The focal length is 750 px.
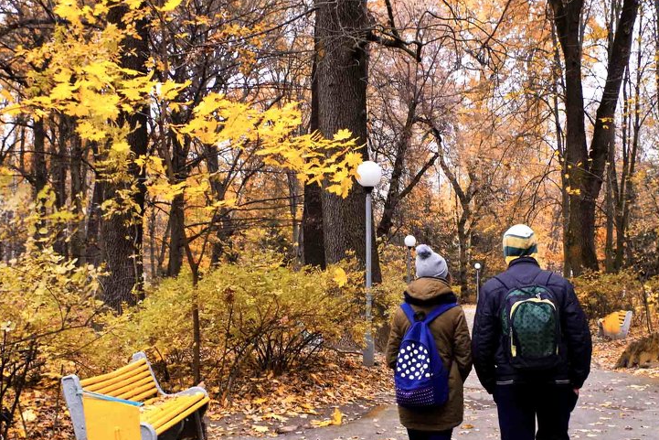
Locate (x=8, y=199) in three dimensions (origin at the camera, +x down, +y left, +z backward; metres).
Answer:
(-0.12, 2.05, -4.99)

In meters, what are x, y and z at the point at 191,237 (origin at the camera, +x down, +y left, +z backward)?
(0.19, 1.43, -7.93)

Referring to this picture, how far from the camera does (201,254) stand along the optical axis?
9268 mm

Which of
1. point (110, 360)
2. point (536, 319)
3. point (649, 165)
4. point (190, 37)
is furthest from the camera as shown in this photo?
point (649, 165)

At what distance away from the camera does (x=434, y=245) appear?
37527 millimetres

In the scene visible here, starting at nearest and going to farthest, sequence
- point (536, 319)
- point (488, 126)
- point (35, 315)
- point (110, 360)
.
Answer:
1. point (536, 319)
2. point (35, 315)
3. point (110, 360)
4. point (488, 126)

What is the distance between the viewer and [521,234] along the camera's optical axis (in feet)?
14.4

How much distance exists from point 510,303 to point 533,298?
5.5 inches

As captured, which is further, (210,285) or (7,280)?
(210,285)

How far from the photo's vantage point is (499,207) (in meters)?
35.1

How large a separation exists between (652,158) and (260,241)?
24888 mm

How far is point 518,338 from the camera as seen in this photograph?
13.4 ft

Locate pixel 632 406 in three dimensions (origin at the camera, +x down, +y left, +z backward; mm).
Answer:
(2359, -3847, -9081)

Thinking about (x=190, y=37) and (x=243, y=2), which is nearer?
(x=190, y=37)

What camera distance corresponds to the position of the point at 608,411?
28.9ft

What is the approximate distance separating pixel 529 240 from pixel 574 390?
0.92 m

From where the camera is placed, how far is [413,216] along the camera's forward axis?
107 ft

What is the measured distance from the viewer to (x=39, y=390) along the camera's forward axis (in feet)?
26.4

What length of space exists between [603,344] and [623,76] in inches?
313

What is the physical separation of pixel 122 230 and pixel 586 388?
7.40 meters

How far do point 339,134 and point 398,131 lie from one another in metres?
15.8

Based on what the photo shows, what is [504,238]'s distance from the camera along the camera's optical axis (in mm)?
4542
